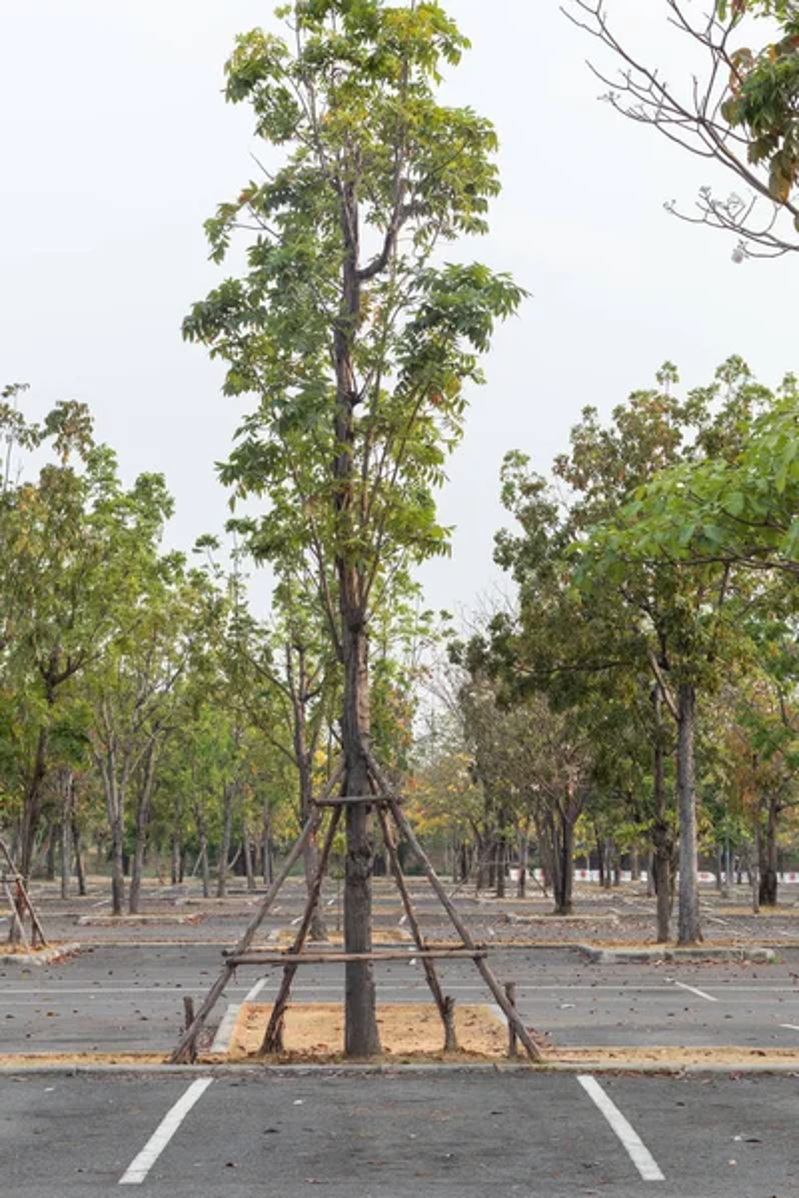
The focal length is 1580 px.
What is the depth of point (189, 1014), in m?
13.922
